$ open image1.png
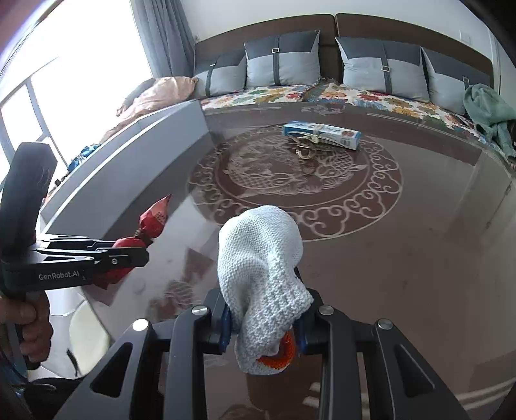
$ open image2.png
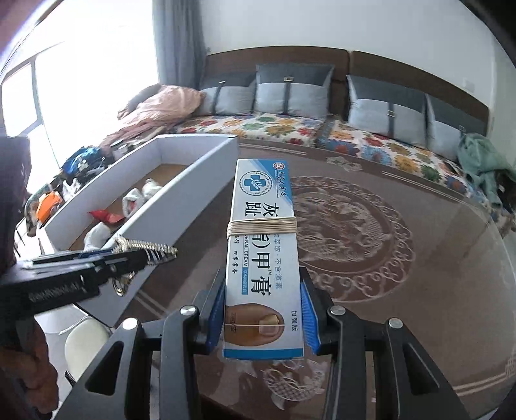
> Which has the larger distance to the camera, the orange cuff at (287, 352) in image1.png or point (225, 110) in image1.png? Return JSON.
{"value": "point (225, 110) in image1.png"}
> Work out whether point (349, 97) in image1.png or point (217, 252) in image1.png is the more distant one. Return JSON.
{"value": "point (349, 97) in image1.png"}
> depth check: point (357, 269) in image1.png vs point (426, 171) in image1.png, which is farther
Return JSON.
{"value": "point (426, 171) in image1.png"}
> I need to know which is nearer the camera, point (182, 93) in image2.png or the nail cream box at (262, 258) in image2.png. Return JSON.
{"value": "nail cream box at (262, 258) in image2.png"}
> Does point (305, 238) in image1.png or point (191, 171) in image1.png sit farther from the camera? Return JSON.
{"value": "point (191, 171) in image1.png"}
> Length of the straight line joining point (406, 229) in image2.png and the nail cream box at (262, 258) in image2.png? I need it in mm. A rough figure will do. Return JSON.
{"value_mm": 397}
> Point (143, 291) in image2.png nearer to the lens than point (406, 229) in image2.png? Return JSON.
{"value": true}
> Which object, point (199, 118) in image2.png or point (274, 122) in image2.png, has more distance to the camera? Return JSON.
{"value": "point (199, 118) in image2.png"}
